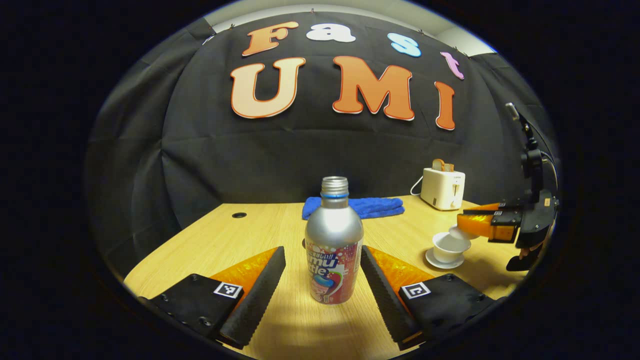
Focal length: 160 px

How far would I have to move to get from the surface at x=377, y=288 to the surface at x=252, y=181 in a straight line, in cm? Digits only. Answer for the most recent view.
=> 56.7
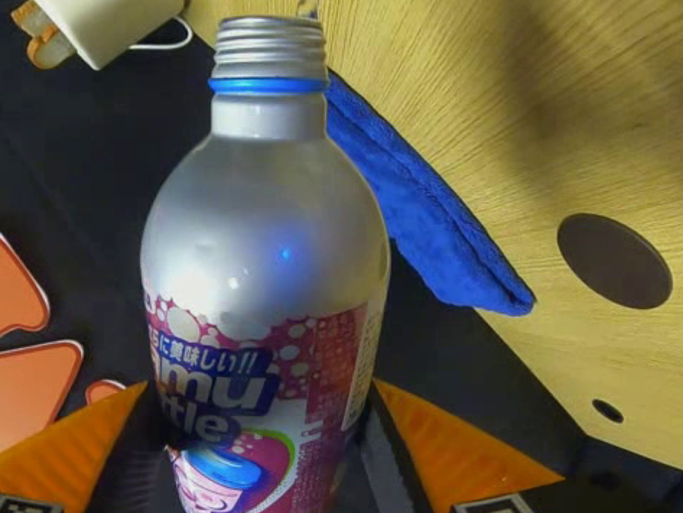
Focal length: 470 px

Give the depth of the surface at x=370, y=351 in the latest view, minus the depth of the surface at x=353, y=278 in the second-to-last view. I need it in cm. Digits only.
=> -3.3
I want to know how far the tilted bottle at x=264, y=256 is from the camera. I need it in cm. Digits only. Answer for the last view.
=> 8.7
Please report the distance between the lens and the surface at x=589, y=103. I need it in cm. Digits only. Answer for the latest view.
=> 20.5
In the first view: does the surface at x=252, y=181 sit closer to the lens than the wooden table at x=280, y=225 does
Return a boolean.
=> false
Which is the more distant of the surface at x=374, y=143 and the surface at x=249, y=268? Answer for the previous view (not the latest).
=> surface at x=374, y=143
